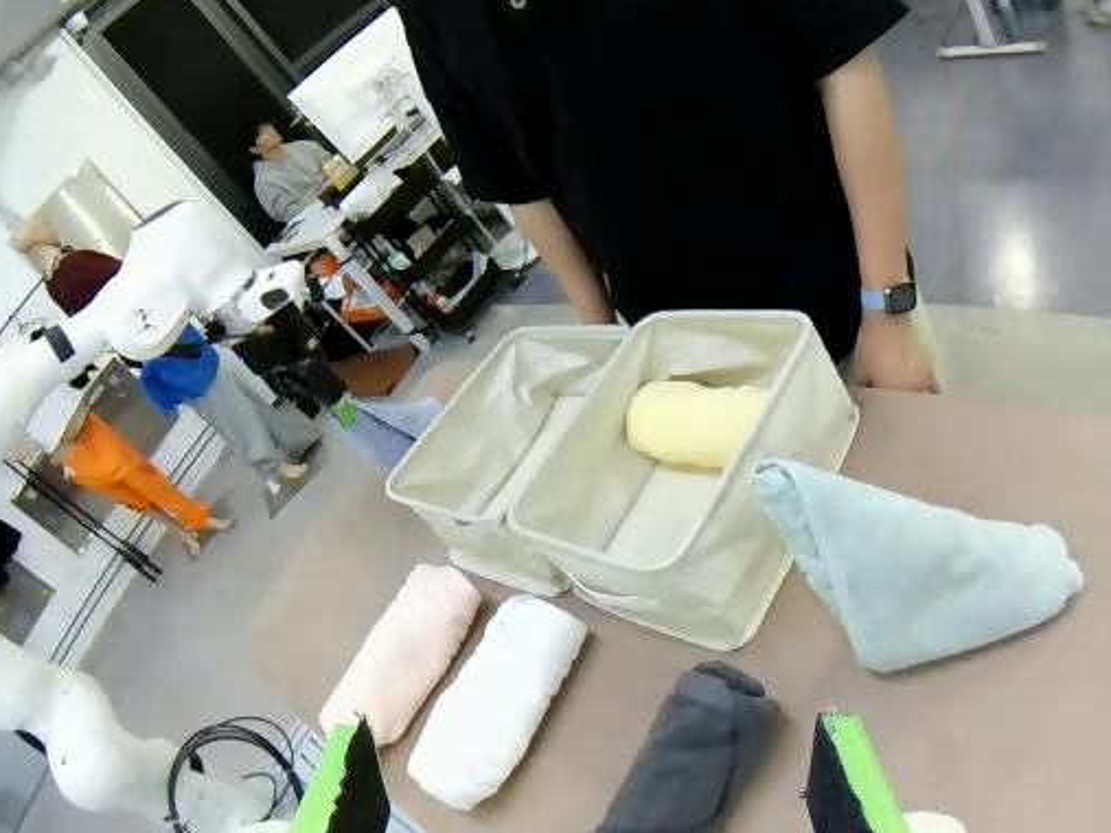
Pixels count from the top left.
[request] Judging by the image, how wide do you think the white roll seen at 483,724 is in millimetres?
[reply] 86 mm
